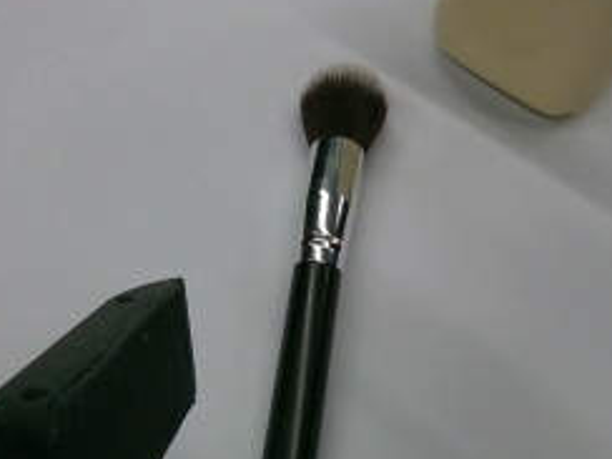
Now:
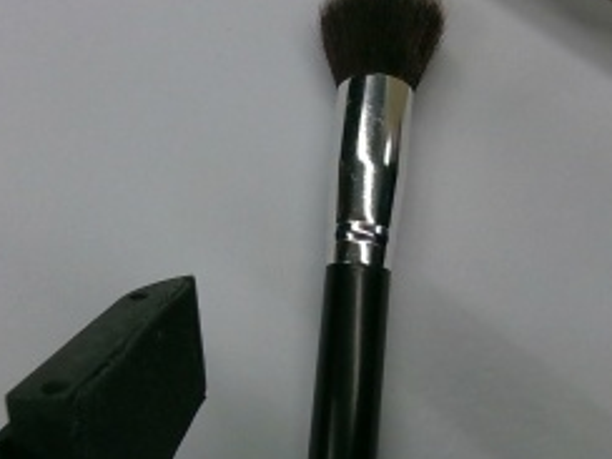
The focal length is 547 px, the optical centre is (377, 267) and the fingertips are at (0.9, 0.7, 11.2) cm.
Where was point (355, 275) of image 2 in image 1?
[311, 269]
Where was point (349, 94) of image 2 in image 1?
[318, 150]
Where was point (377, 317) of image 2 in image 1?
[329, 305]
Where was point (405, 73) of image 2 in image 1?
[358, 138]
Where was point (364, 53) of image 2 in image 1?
[329, 123]
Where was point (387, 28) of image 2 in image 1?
[345, 107]
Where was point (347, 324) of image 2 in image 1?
[305, 306]
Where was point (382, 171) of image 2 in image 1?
[338, 200]
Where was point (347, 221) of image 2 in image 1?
[310, 233]
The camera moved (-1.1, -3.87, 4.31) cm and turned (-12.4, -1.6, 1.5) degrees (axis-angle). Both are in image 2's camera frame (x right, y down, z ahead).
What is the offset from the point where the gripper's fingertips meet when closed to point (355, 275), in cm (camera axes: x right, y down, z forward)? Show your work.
In image 1: (311, 269)
Lens distortion: small
Without the rotation = (311, 269) rotated by (12.4, 1.6, -1.5) degrees = (324, 151)
Parallax in y = 151 − 275 = -124 px
Pixels from centre = 151 − 267 = -116 px
Depth = (focal length × move down − pixels from centre × move ahead) / parallax = (547 × (-3.87) − (-116) × 4.31) / (-124) = (-2116.89 − (-499.96)) / (-124) = -1616.93 / (-124) = 13.0 cm
Right of the camera = (x − centre x) × depth / focal length = (355 − 377) × 13.0 / 547 = -0.5 cm
Down from the camera = (y − centre y) × depth / focal length = (275 − 267) × 13.0 / 547 = 0.2 cm
Offset = (right, down, depth) − fingertips = (-0.5, 0.2, 13.0) − (0.9, 0.7, 11.2) = (-1.4, -0.5, 1.8) cm
Between the fingers? no
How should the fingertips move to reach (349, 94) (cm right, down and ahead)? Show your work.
In image 1: (318, 150)
Lens distortion: small
Without the rotation = (318, 150) rotated by (12.4, 1.6, -1.5) degrees = (325, 20)
Parallax in y = 20 − 94 = -74 px
Pixels from centre = 20 − 267 = -247 px
Depth = (focal length × move down − pixels from centre × move ahead) / parallax = (547 × (-3.87) − (-247) × 4.31) / (-74) = (-2116.89 − (-1064.57)) / (-74) = -1052.32 / (-74) = 14.2 cm
Right of the camera = (x − centre x) × depth / focal length = (349 − 377) × 14.2 / 547 = -0.7 cm
Down from the camera = (y − centre y) × depth / focal length = (94 − 267) × 14.2 / 547 = -4.5 cm
Offset = (right, down, depth) − fingertips = (-0.7, -4.5, 14.2) − (0.9, 0.7, 11.2) = (-1.6, -5.2, 3.0) cm
Between the fingers? no
